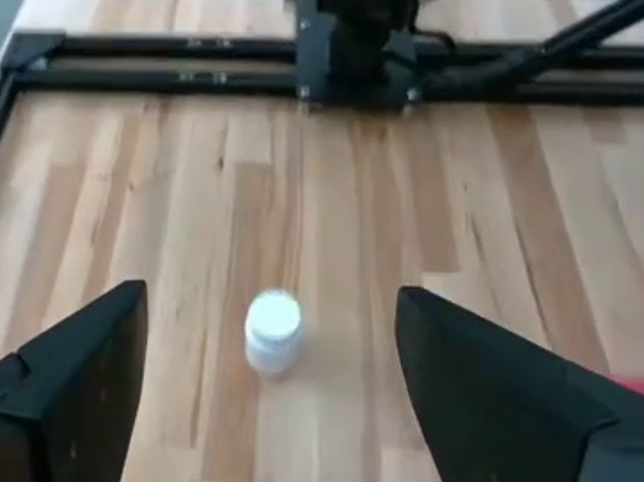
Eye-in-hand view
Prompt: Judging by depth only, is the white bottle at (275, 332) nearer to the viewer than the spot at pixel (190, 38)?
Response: yes

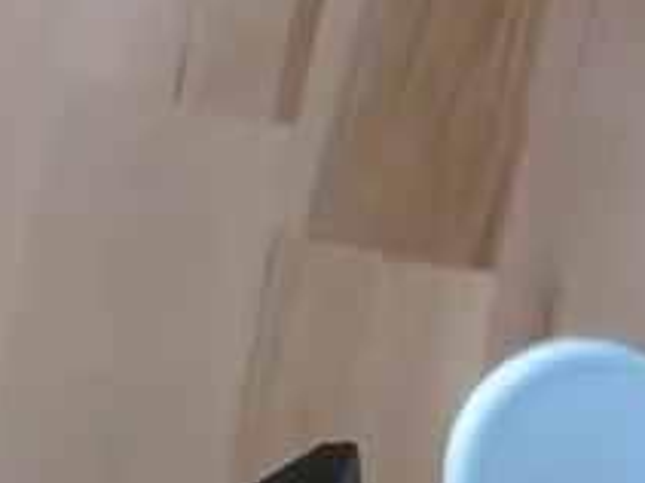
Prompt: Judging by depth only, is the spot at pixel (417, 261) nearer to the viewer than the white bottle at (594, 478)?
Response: no

